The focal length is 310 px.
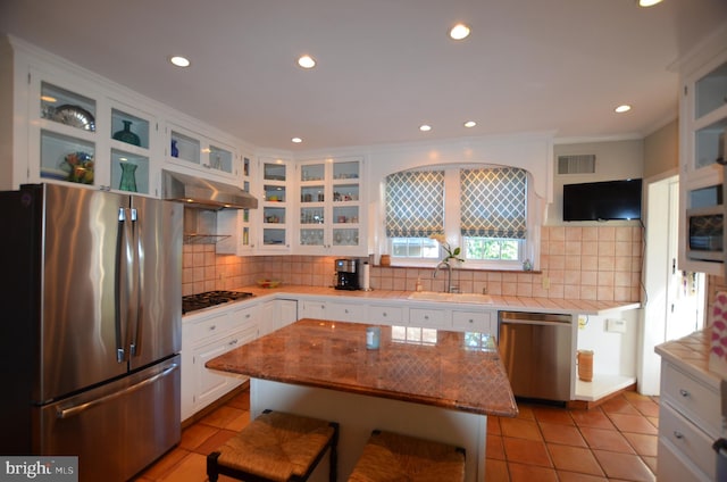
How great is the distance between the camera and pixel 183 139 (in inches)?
108

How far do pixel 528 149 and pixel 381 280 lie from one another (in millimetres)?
2070

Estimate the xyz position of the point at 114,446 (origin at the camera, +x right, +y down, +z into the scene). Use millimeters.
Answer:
(-1408, 1158, 1743)

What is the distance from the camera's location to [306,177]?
149 inches

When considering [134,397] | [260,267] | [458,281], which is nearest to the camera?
[134,397]

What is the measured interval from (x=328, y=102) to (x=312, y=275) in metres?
2.22

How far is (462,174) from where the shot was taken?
3.46 metres

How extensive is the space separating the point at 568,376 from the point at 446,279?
1.38 m

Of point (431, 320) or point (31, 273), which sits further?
point (431, 320)

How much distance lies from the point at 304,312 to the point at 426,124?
224 cm

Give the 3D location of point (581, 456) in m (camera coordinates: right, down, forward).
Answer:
(1.51, 1.49, 2.14)

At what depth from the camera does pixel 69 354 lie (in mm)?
1562

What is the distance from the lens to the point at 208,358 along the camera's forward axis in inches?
101

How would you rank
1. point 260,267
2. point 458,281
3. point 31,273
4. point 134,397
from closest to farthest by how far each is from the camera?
point 31,273 → point 134,397 → point 458,281 → point 260,267

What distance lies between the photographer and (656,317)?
288 cm

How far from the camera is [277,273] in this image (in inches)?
161

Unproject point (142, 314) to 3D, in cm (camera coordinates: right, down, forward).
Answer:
(-135, 45, 189)

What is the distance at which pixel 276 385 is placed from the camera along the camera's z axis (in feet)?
5.14

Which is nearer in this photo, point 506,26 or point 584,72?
point 506,26

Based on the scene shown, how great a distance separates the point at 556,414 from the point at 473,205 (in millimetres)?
2088

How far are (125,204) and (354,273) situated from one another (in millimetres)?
2285

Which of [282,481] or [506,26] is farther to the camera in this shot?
[506,26]

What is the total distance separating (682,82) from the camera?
5.88ft
